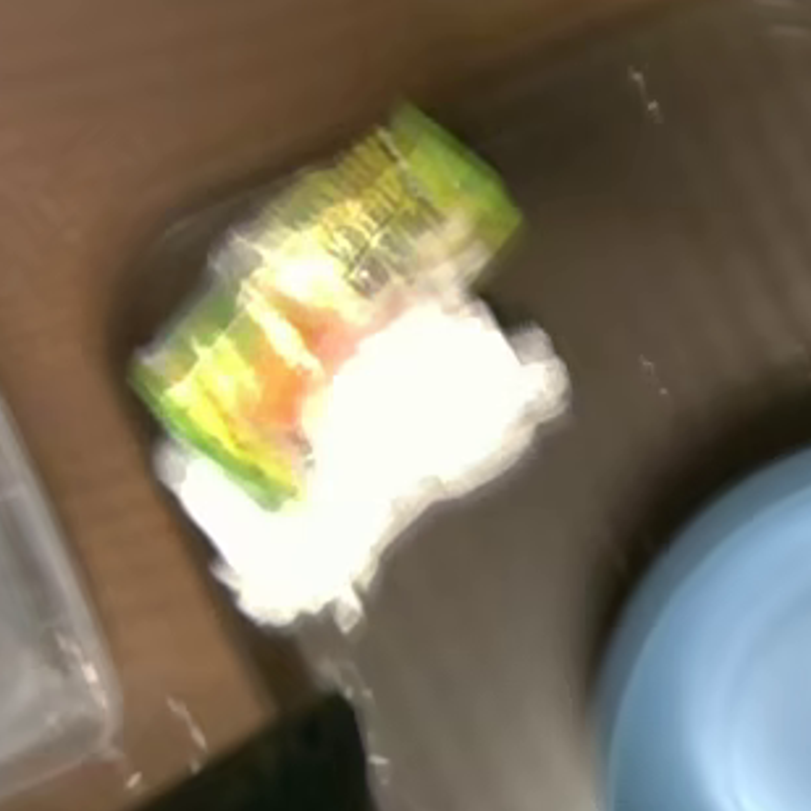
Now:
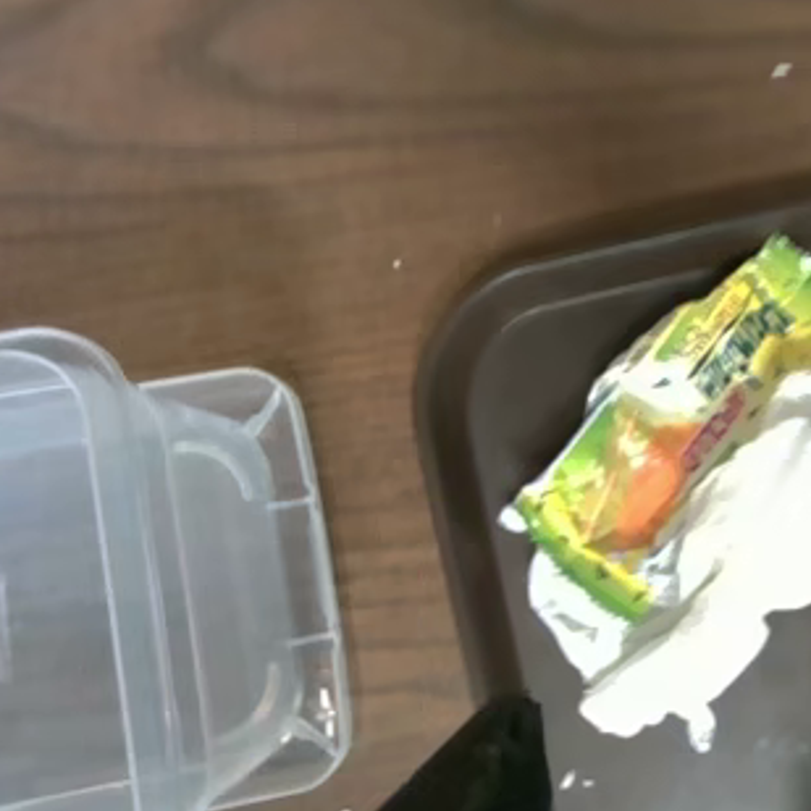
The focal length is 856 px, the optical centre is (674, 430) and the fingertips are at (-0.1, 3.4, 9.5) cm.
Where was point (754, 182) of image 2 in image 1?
[421, 90]
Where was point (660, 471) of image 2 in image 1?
[318, 368]
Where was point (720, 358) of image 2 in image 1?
[376, 252]
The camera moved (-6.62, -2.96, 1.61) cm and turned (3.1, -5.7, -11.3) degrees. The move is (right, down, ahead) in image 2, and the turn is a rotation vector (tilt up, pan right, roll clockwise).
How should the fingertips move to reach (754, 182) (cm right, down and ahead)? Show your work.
Same point in image 1: (421, 90)
Lens distortion: small
With the camera's turn undone = (421, 90) rotated by (-3.1, 5.7, 11.3) degrees = (578, 116)
Shift in x = 578 - 754 = -176 px
Pixels from centre = 578 - 674 = -96 px
Depth = (focal length * move right - pixels from centre * move ahead) / shift = (856 * (-6.62) - (-96) * 1.61) / (-176) = (-5666.72 - (-154.56)) / (-176) = -5512.16 / (-176) = 31.3 cm
Right of the camera = (x - centre x) * depth / focal length = (754 - 674) * 31.3 / 856 = 2.9 cm
Down from the camera = (y - centre y) * depth / focal length = (182 - 430) * 31.3 / 856 = -9.1 cm
Offset = (right, down, depth) - fingertips = (2.9, -9.1, 31.3) - (-0.1, 3.4, 9.5) = (3.0, -12.5, 21.8) cm
If I closed now, would that point be between the fingertips? no
